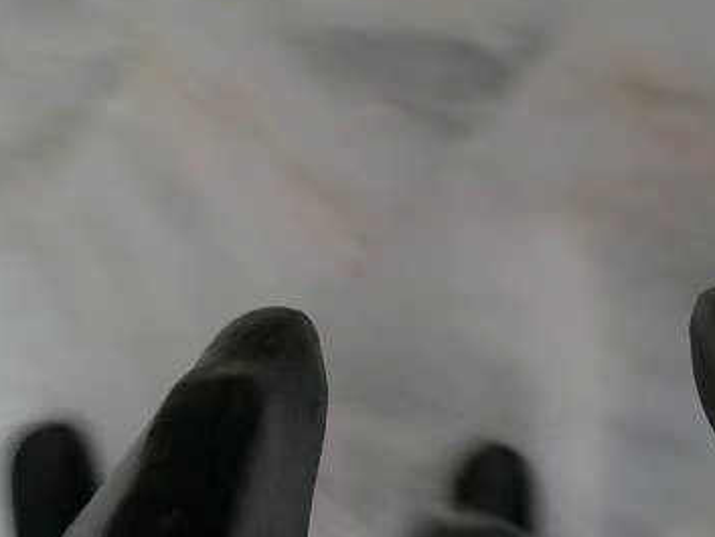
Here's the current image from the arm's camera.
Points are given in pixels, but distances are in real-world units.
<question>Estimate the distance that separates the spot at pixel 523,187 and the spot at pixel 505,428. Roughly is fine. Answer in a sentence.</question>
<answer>The distance of the spot at pixel 523,187 from the spot at pixel 505,428 is about 19 cm.</answer>
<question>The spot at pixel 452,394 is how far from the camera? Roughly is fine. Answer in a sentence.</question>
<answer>The distance between the lens and the spot at pixel 452,394 is 61 cm.</answer>
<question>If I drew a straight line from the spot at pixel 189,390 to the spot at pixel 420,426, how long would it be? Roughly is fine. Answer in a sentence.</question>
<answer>The segment joining the spot at pixel 189,390 and the spot at pixel 420,426 has a length of 55 cm.</answer>
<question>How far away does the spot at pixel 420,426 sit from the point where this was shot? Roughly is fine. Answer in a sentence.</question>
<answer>Along the camera's viewing axis, the spot at pixel 420,426 is 61 cm out.</answer>
